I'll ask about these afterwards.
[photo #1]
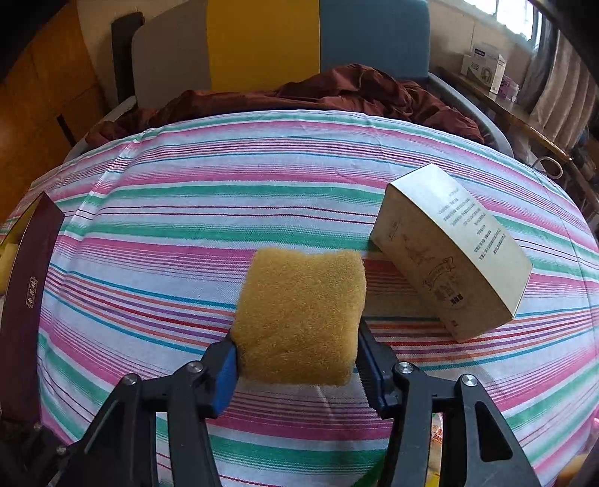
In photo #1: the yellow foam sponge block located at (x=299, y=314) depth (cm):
9
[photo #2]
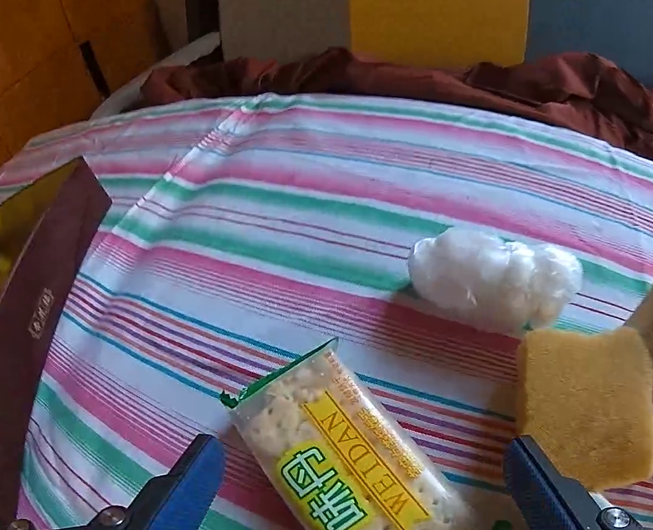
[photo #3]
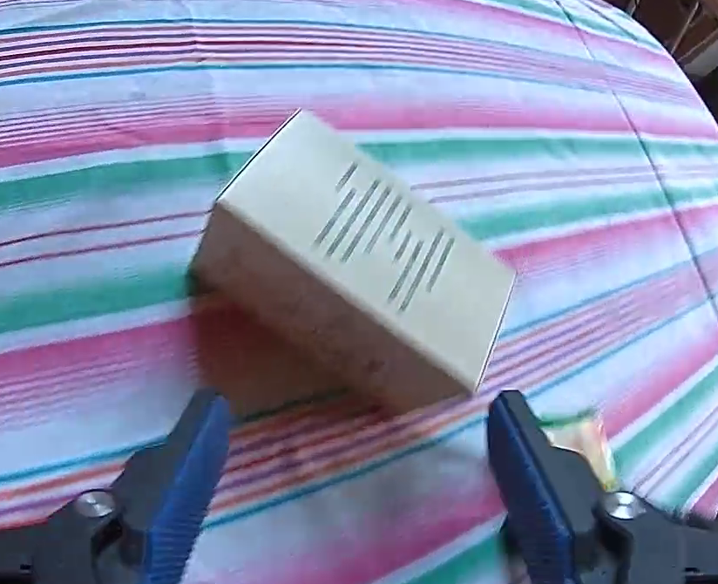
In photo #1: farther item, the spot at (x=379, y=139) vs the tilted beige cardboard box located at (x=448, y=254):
spot at (x=379, y=139)
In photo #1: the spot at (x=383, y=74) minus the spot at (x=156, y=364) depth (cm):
22
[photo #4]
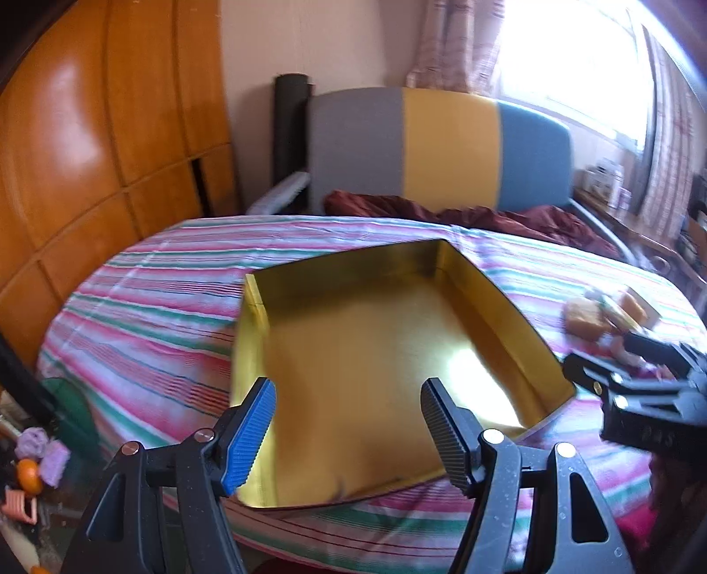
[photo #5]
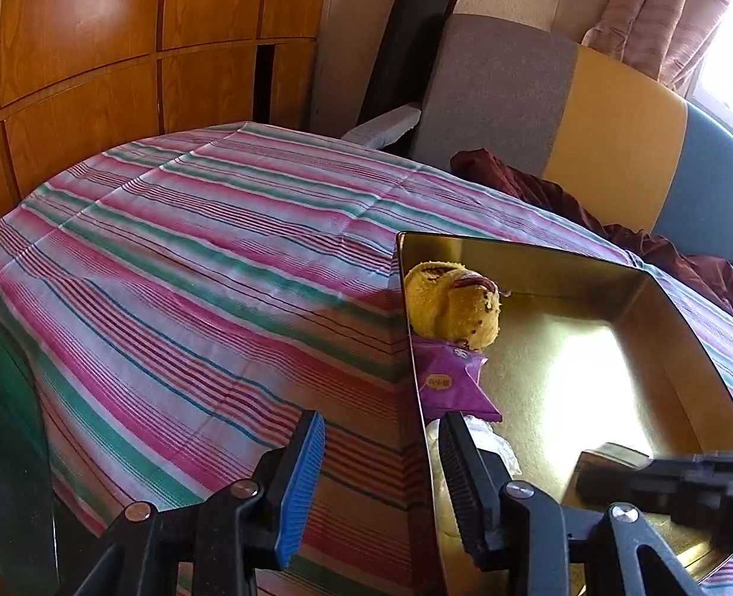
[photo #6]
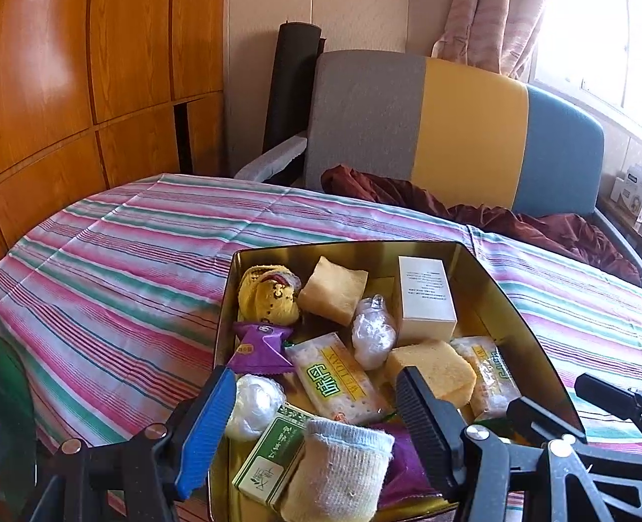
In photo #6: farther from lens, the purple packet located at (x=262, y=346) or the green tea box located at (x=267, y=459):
purple packet
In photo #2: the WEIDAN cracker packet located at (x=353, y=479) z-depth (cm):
10
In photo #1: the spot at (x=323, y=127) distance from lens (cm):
23
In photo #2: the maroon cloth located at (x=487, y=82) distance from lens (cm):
41
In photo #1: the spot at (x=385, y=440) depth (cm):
9
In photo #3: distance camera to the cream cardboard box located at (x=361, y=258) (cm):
16
